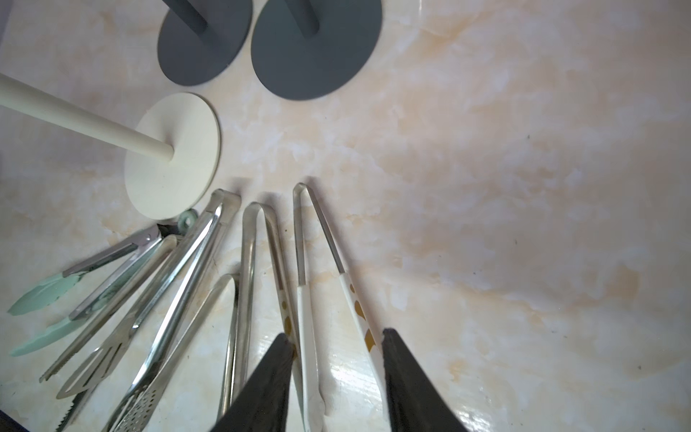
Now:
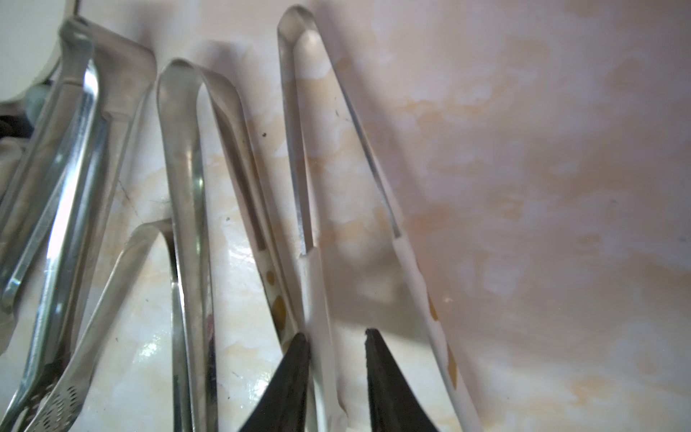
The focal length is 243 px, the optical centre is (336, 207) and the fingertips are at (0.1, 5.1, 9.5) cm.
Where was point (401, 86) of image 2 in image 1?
[344, 208]
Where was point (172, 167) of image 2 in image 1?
[244, 246]
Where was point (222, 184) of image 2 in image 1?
[264, 255]
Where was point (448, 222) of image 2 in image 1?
[369, 270]
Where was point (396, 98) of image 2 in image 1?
[342, 213]
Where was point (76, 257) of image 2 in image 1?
[183, 301]
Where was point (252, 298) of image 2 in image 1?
[272, 320]
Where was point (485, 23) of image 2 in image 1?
[374, 184]
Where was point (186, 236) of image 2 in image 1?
[244, 281]
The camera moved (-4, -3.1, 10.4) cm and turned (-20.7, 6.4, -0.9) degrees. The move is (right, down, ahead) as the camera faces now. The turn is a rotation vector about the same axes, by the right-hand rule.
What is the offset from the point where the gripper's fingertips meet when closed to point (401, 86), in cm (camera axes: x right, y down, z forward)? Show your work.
Match in image 1: (344, 208)
Lens distortion: small
Without the rotation = (344, 208) rotated by (20.7, -6.4, 0.9) degrees = (317, 116)
Shift in x = 317 − 401 = -84 px
Pixels from centre = 317 − 336 = -19 px
Depth = (focal length × move right − pixels from centre × move ahead) / shift = (243 × (-4) − (-19) × 10.4) / (-84) = (-972 − (-197.6)) / (-84) = -774.4 / (-84) = 9.2 cm
Right of the camera ≈ 2.5 cm
Down from the camera ≈ -4.3 cm
Offset = (right, down, depth) − fingertips = (2.5, -4.3, 9.2) − (0.1, 5.1, 9.5) = (2.4, -9.4, -0.3) cm
Would closing now pinch that exact spot? no
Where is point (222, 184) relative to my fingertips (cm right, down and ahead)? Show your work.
Match in image 1: (264, 255)
Lens distortion: small, but non-square pixels can throw off triangulation
Depth by eye ≈ 11.1 cm
Right of the camera = (x − centre x) × depth / focal length = (222 − 336) × 11.1 / 243 = -5.2 cm
Down from the camera = (y − centre y) × depth / focal length = (184 − 207) × 11.1 / 243 = -1.1 cm
Offset = (right, down, depth) − fingertips = (-5.2, -1.1, 11.1) − (0.1, 5.1, 9.5) = (-5.3, -6.2, 1.6) cm
Would closing now pinch that exact spot? no
